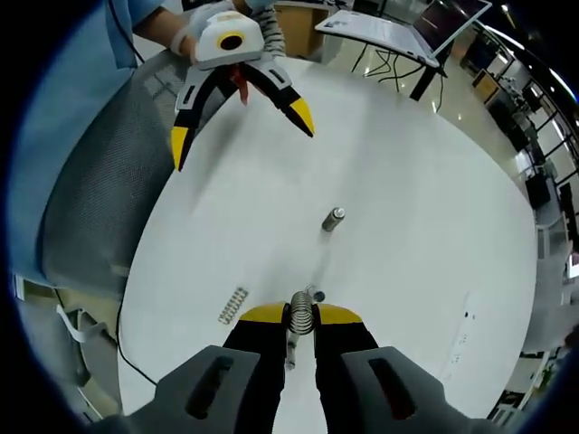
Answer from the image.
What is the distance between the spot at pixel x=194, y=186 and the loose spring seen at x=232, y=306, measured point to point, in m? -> 0.182 m
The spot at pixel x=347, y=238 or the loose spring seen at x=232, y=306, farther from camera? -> the spot at pixel x=347, y=238
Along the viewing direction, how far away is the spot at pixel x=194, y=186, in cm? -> 25.9 cm
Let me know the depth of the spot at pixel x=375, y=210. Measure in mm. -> 264 mm
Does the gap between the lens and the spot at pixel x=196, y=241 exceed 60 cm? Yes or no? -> no
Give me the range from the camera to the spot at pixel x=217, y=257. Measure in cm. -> 23.2 cm
